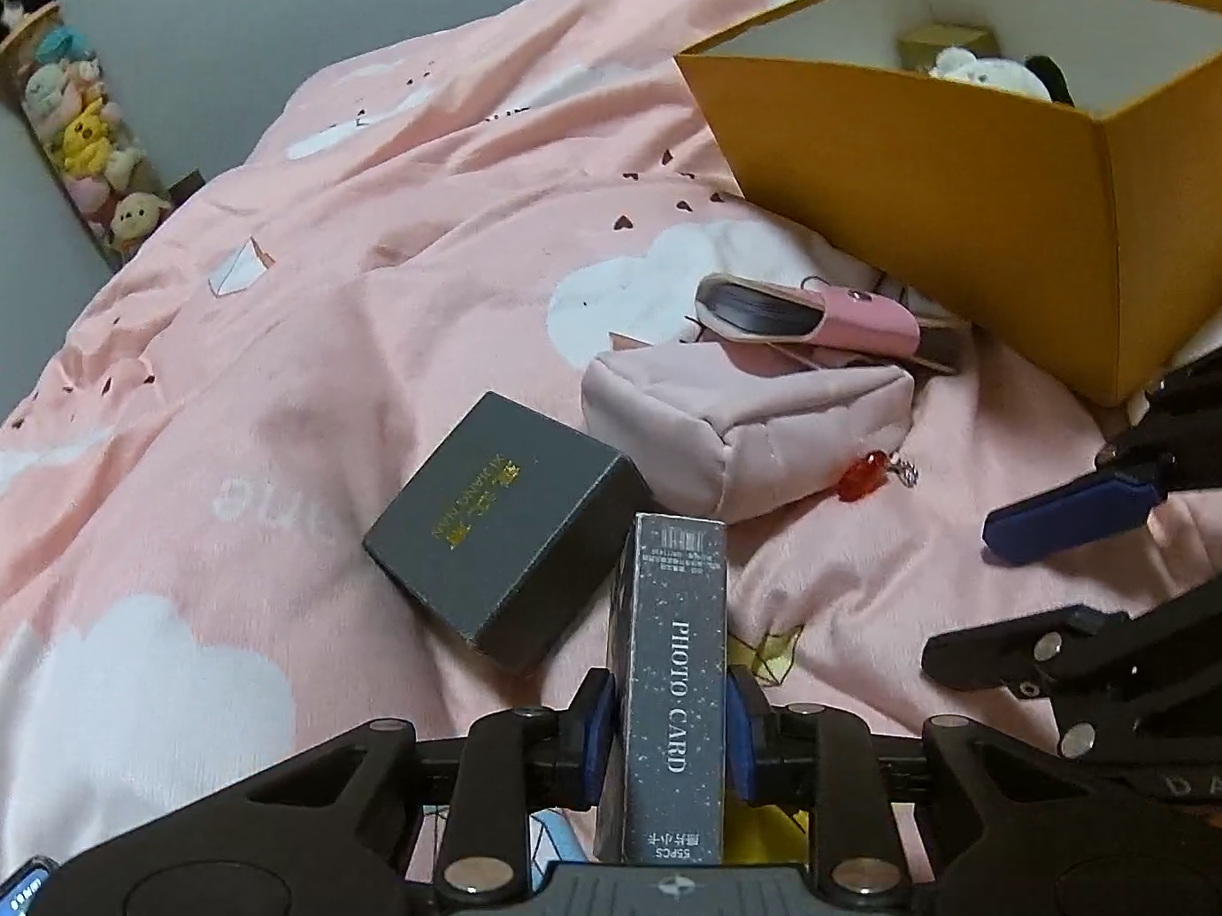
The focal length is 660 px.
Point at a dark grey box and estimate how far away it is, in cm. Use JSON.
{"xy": [512, 522], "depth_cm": 19.9}
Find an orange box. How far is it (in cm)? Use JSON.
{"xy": [1093, 231], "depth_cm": 15.6}
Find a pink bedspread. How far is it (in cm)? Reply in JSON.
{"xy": [449, 223], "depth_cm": 34.9}
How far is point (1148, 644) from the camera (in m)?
0.094
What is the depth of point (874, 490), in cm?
20.9
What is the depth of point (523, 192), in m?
0.357
